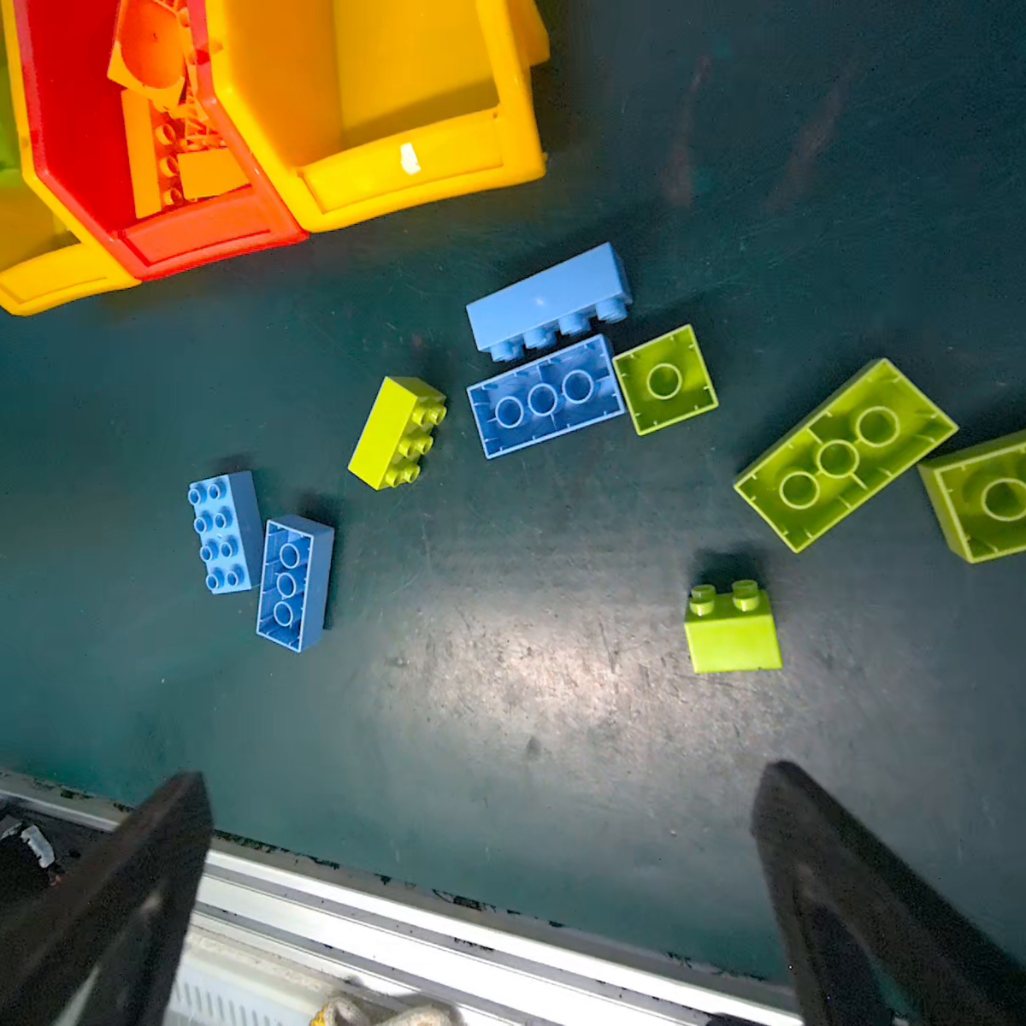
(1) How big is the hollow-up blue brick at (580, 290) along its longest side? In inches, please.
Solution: Somewhere around 2.5 inches.
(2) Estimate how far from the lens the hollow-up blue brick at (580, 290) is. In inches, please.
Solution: Depth: 9.0 inches.
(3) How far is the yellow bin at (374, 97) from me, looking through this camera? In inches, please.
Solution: Roughly 11.3 inches.
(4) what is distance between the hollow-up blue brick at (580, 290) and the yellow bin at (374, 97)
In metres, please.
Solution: 0.151 metres or so.
